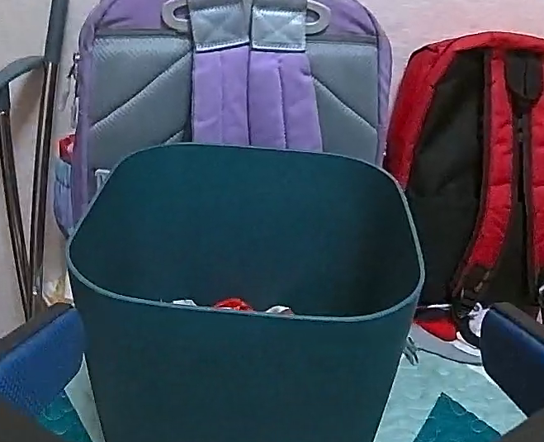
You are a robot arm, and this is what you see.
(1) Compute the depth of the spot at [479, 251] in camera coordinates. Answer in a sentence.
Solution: I'd estimate 72.5 cm.
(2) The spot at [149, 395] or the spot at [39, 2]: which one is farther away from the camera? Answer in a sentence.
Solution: The spot at [39, 2] is the farther one.
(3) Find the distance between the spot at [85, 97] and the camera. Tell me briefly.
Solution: 56.2 cm, roughly.
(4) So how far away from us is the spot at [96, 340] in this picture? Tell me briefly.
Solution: Looks like 36.0 cm.
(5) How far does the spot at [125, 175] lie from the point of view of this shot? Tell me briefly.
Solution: Close to 48.4 cm.
